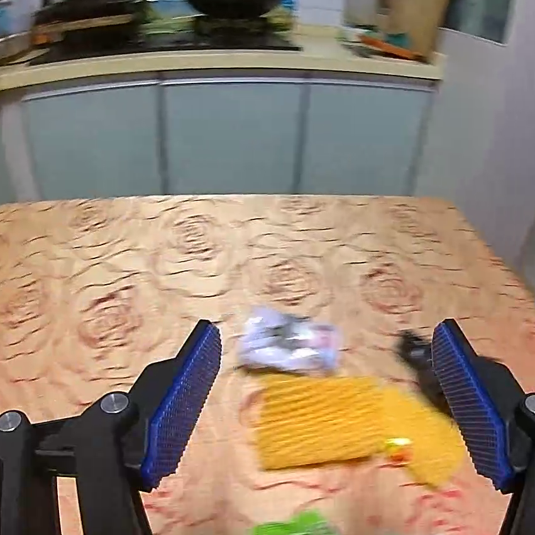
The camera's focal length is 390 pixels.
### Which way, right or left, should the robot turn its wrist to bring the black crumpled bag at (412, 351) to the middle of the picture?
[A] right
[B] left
A

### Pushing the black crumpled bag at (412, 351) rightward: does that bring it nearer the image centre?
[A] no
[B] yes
A

